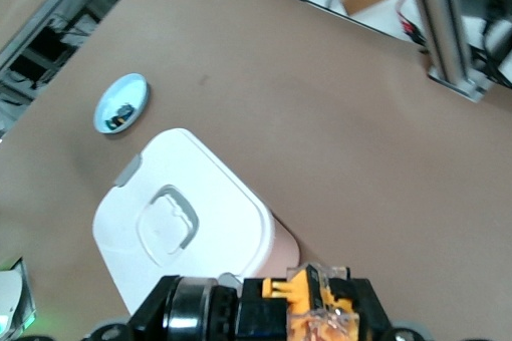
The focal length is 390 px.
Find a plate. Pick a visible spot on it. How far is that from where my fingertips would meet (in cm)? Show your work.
Where the fingertips would meet: pixel (269, 295), depth ≈ 16.4 cm
Plate: pixel (121, 104), depth ≈ 105.1 cm
Forward = object depth - fingertip depth = 105.1 - 16.4 = 88.7 cm
Right of the fingertips ≈ -45.8 cm
Down from the fingertips ≈ -19.4 cm
Straight-line distance = √(forward² + right² + down²) = √(88.7² + (-45.8)² + (-19.4)²) = 101.7 cm
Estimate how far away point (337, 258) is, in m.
0.59
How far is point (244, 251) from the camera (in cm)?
49.5
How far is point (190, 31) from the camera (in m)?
1.07
